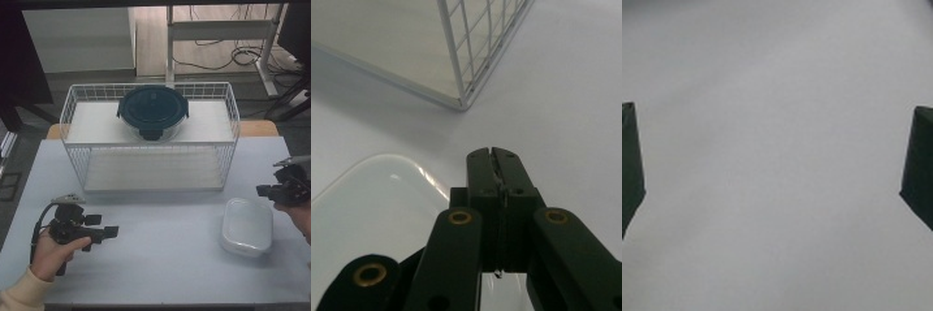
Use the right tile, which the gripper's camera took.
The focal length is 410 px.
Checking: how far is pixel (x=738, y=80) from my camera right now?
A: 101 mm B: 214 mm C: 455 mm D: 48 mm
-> B: 214 mm
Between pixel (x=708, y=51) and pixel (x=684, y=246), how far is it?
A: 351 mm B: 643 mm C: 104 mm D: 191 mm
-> C: 104 mm
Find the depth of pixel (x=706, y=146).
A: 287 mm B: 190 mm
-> B: 190 mm
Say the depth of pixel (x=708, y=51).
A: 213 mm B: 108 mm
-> A: 213 mm
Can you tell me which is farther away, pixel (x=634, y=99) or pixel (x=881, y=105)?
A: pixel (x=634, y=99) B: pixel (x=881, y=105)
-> B: pixel (x=881, y=105)
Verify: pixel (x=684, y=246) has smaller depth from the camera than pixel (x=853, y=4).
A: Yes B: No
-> A: Yes
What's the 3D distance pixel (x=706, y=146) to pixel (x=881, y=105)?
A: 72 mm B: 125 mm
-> B: 125 mm
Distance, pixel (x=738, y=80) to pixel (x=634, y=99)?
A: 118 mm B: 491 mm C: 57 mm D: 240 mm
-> C: 57 mm
